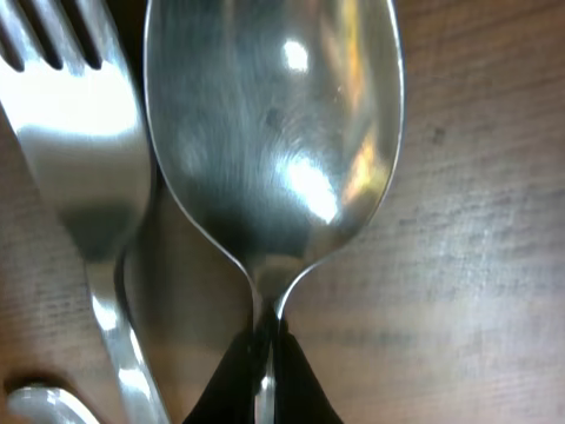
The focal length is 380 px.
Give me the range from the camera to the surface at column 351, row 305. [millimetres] About 95 millimetres from the camera.
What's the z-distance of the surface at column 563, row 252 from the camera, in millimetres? 90 millimetres from the camera.
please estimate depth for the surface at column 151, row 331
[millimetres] 98 millimetres or so.
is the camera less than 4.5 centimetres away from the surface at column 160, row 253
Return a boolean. false
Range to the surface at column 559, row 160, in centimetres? It's roughly 8.0 centimetres from the lens.
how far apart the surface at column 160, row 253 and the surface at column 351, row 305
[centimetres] I get 4.8 centimetres.
